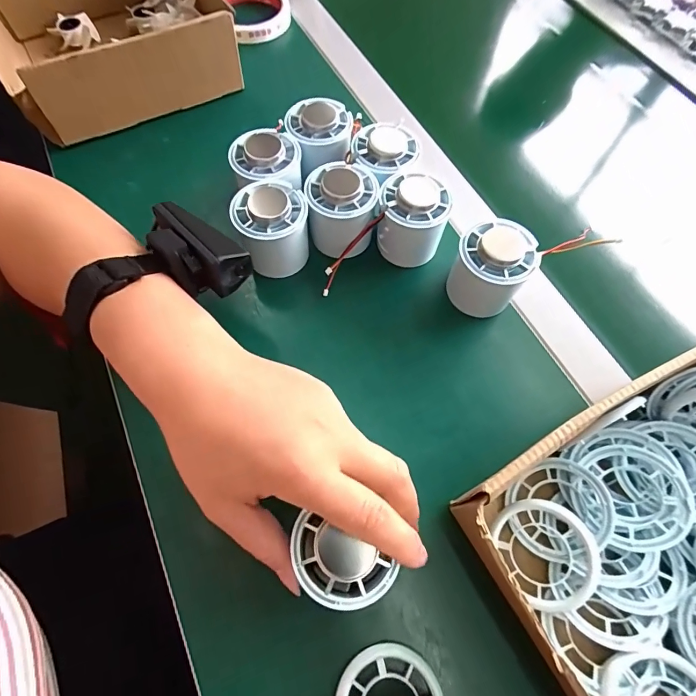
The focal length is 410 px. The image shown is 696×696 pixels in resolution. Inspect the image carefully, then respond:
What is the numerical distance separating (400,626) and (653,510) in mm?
159

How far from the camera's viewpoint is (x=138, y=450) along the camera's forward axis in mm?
255

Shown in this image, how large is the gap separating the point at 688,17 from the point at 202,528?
0.744m

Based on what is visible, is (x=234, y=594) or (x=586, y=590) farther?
(x=234, y=594)

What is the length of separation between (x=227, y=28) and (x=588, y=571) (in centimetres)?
49.1

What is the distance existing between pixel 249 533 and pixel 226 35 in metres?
0.408

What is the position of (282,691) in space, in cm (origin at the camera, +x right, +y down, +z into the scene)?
(-3.6, 18.7, 22.4)

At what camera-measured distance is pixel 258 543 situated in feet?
0.683

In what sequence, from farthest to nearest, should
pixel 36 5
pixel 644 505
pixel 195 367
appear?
pixel 36 5
pixel 644 505
pixel 195 367

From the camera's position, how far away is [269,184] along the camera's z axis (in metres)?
0.302

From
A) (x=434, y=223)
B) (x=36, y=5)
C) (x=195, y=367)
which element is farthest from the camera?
(x=36, y=5)

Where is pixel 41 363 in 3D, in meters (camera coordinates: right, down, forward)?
(-0.597, 0.030, 0.800)

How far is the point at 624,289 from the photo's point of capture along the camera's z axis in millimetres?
331

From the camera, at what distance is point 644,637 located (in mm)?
213

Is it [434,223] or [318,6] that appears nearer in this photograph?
[434,223]

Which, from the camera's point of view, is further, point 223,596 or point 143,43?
point 143,43

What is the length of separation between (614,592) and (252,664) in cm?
20.5

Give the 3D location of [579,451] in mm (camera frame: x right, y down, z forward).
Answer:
(147, 66, 262)

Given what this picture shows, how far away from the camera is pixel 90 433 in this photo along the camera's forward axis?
887 mm

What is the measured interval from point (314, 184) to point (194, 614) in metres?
0.294

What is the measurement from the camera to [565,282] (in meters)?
0.334

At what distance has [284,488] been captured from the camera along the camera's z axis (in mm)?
188

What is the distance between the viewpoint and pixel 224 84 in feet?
1.354
